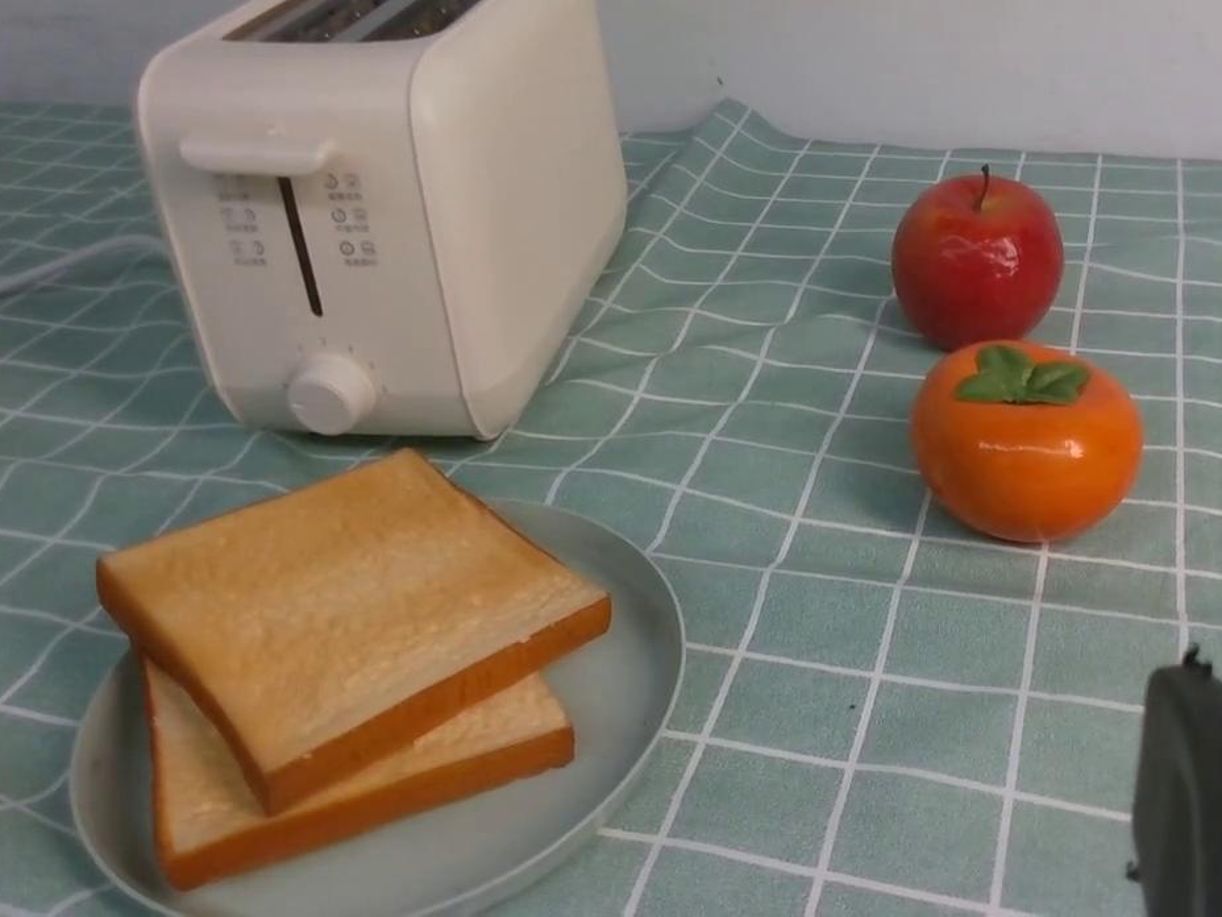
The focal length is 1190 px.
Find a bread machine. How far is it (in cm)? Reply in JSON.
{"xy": [393, 193], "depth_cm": 44.1}
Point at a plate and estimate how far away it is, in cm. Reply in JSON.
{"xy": [619, 706], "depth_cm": 38.5}
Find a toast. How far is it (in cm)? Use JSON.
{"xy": [348, 602], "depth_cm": 38.0}
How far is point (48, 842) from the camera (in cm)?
34.6
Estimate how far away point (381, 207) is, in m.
0.45
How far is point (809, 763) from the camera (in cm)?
36.4
